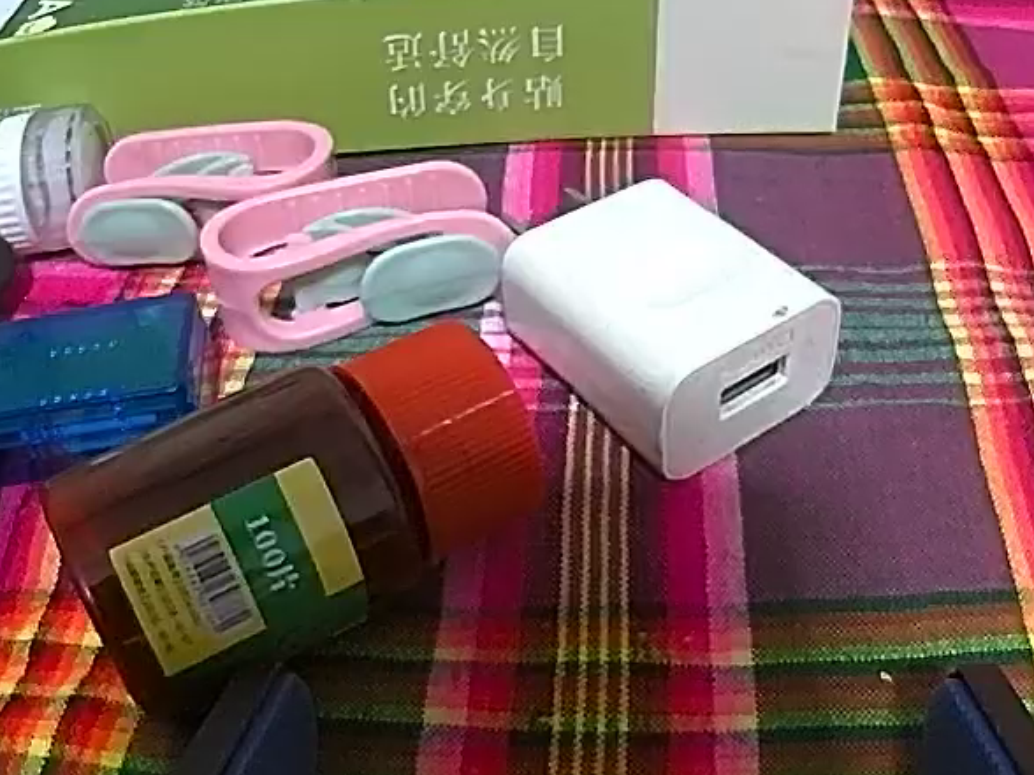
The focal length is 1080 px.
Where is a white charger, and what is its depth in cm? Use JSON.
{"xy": [674, 320], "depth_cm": 14.2}
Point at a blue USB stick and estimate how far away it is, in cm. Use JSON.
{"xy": [41, 391], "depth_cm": 14.1}
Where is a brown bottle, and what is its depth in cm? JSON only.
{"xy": [269, 522], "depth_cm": 11.0}
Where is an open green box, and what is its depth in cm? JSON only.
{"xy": [340, 4], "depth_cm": 17.8}
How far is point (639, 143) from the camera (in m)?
0.205
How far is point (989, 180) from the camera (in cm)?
19.9
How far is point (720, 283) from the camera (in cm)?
14.7
